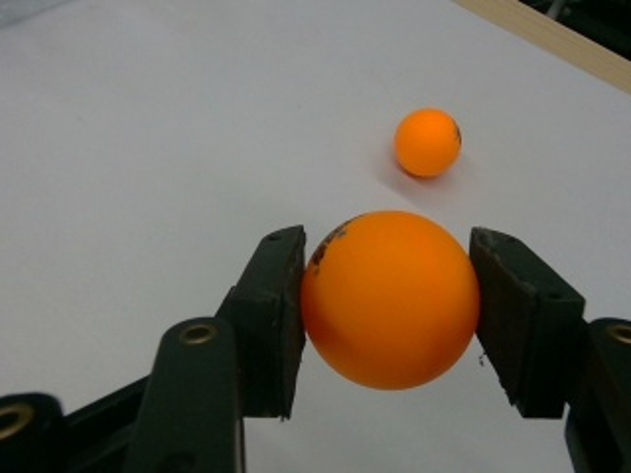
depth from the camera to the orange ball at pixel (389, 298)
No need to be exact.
Roughly 7 centimeters from the viewpoint.
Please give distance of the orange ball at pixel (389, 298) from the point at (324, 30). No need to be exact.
Roughly 31 centimeters.
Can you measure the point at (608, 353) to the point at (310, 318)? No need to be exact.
5 centimeters
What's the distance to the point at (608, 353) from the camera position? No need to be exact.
About 6 centimeters.
